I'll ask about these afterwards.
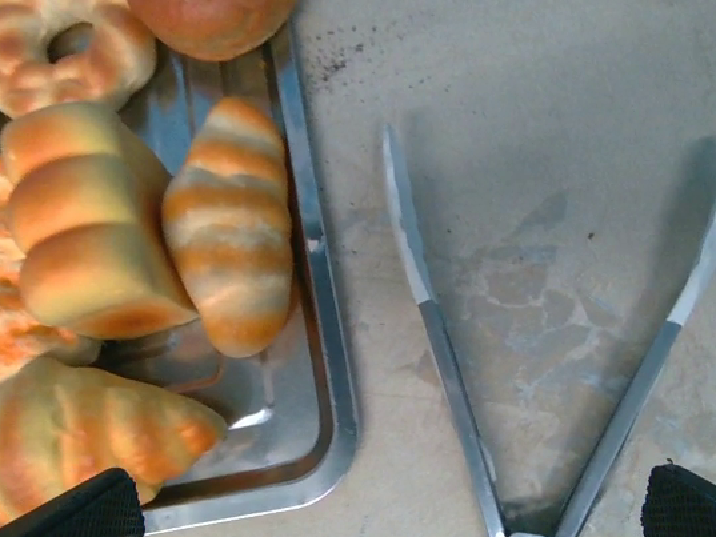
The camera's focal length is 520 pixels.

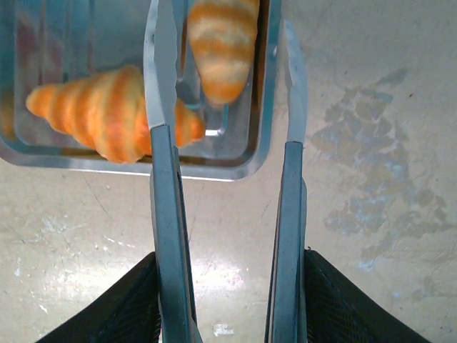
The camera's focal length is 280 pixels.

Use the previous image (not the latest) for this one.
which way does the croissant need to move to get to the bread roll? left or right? right
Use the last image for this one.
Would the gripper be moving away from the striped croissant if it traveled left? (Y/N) N
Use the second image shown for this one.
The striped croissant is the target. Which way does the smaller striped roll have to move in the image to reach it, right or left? left
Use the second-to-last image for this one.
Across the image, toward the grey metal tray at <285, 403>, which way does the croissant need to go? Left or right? right
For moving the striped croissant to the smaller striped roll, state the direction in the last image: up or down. up
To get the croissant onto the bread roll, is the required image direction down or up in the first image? up
